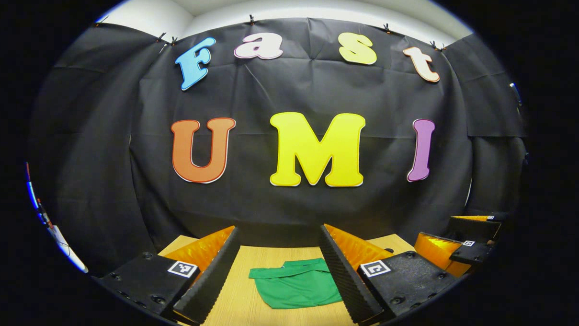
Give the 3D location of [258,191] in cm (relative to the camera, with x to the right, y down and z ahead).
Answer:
(-8.6, 9.0, 41.2)

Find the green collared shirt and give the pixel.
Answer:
(296,288)

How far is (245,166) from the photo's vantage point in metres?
0.401

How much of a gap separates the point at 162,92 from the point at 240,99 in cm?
31.1

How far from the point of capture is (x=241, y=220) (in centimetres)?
42.0

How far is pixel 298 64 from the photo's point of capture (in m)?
0.363

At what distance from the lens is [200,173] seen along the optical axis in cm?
39.0

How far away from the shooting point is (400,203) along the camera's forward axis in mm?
453

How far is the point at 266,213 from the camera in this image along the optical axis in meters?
0.422

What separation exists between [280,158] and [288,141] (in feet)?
0.181

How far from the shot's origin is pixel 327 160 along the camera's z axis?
0.410 m

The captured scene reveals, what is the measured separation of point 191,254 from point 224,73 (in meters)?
0.488

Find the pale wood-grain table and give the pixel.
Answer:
[245,307]

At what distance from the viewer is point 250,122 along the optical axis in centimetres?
38.7

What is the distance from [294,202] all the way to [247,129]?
10.48 inches

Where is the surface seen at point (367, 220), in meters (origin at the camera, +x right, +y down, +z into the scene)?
(0.275, 0.227, 0.451)
